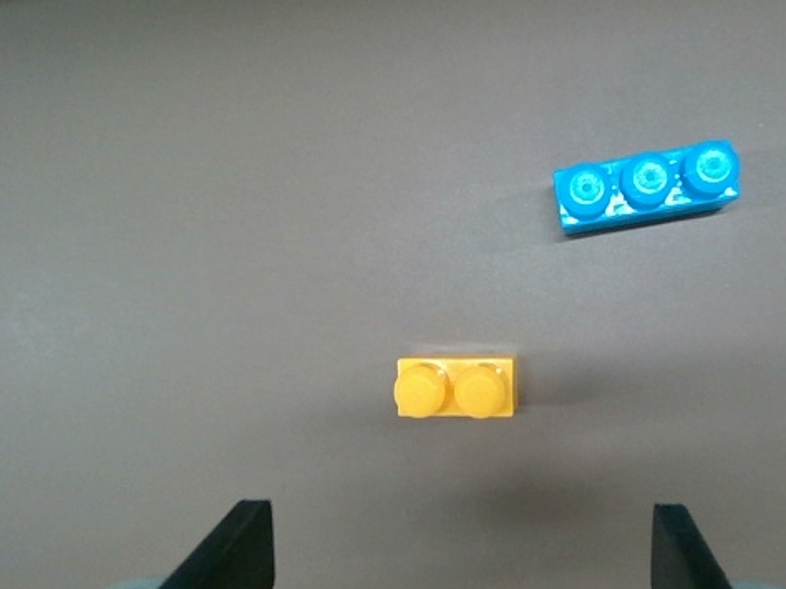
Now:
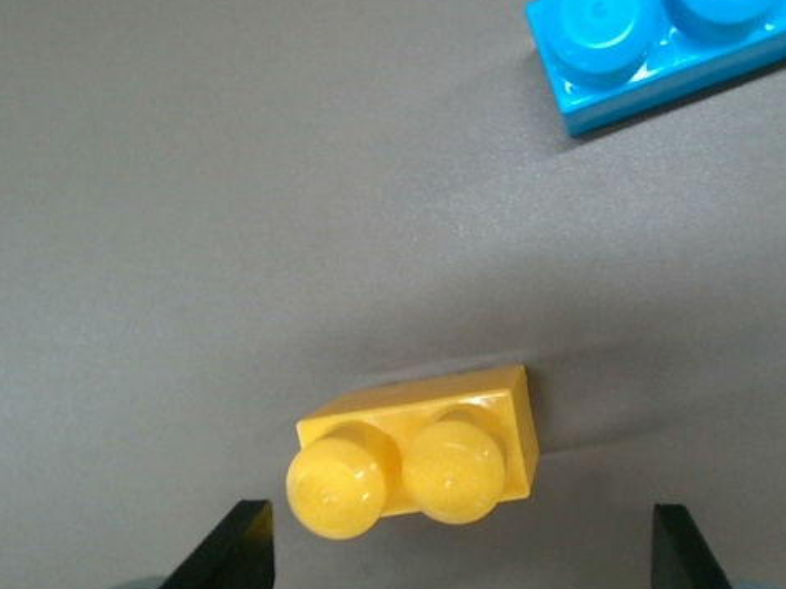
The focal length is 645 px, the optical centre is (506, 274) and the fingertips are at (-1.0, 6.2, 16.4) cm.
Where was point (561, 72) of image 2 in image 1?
[565, 209]
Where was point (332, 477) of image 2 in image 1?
[421, 385]
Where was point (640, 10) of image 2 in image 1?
[605, 190]
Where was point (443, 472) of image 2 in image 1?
[476, 392]
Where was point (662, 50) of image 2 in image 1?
[614, 207]
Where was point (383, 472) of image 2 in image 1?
[444, 388]
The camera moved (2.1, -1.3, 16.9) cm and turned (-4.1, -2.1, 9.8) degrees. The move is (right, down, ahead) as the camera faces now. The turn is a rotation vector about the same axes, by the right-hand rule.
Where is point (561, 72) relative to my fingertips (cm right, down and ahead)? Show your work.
Same point in image 1: (565, 209)
Lens distortion: small
With the camera's turn undone = (565, 209) rotated by (4.1, 2.1, -9.8) degrees = (573, 151)
Disparity in y = 151 - 72 = 79 px
Pixels from centre = 151 - 274 = -123 px
Depth = (focal length * move down - pixels from centre * move ahead) / disparity = (645 * (-1.3) - (-123) * 16.9) / 79 = (-838.5 - (-2078.7)) / 79 = 1240.2 / 79 = 15.7 cm
Right of the camera = (x - centre x) * depth / focal length = (561 - 506) * 15.7 / 645 = 1.3 cm
Down from the camera = (y - centre y) * depth / focal length = (72 - 274) * 15.7 / 645 = -4.9 cm
From the fingertips = (right, down, depth) - fingertips = (1.3, -4.9, 15.7) - (-1.0, 6.2, 16.4) = (2.3, -11.1, -0.7) cm
Would closing now pinch that exact spot? no
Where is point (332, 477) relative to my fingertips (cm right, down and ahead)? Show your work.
Same point in image 1: (421, 385)
Lens distortion: small
With the camera's turn undone = (421, 385) rotated by (4.1, 2.1, -9.8) degrees = (462, 348)
Disparity in x = 462 - 332 = 130 px
Pixels from centre = 462 - 506 = -44 px
Depth = (focal length * move right - pixels from centre * move ahead) / disparity = (645 * 2.1 - (-44) * 16.9) / 130 = (1354.5 - (-743.6)) / 130 = 2098.1 / 130 = 16.1 cm
Right of the camera = (x - centre x) * depth / focal length = (332 - 506) * 16.1 / 645 = -4.3 cm
Down from the camera = (y - centre y) * depth / focal length = (477 - 274) * 16.1 / 645 = 5.1 cm
From the fingertips = (right, down, depth) - fingertips = (-4.3, 5.1, 16.1) - (-1.0, 6.2, 16.4) = (-3.3, -1.1, -0.3) cm
Would closing now pinch that exact spot? maybe
